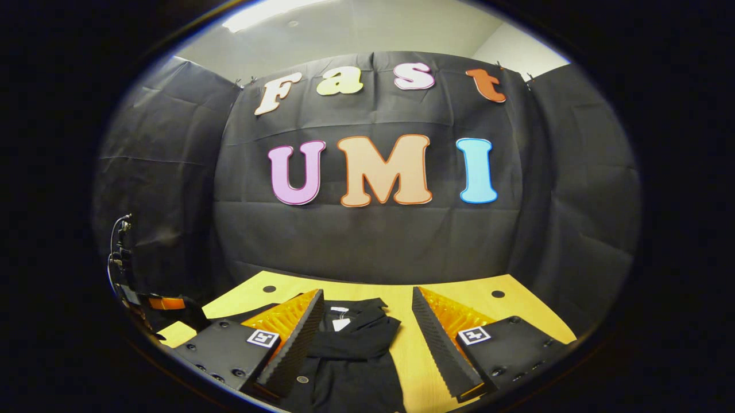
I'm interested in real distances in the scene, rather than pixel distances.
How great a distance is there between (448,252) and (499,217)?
0.267m

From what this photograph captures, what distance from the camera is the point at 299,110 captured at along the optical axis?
68.8cm

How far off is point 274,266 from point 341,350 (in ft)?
2.074

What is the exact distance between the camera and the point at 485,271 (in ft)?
2.149

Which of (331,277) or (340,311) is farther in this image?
(331,277)

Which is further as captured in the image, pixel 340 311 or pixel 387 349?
pixel 340 311

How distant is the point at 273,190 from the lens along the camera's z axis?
29.83 inches

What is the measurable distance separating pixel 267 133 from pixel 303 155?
10.41 inches

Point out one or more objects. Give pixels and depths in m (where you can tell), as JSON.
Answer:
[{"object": "garment", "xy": [350, 350], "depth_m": 0.333}, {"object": "table", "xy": [418, 367]}]

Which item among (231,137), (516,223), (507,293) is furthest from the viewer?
(231,137)

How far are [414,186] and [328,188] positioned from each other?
33.0 cm

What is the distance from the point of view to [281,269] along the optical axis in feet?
2.699

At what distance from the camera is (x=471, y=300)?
49.0 cm

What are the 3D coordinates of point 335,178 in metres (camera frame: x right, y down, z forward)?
(-0.112, -0.204, 0.718)

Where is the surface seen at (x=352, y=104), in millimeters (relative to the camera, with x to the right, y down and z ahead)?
(-49, -581, 656)

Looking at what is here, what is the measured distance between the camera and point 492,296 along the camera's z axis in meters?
0.481

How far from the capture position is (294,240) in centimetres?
78.6

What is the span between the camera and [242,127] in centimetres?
73.0
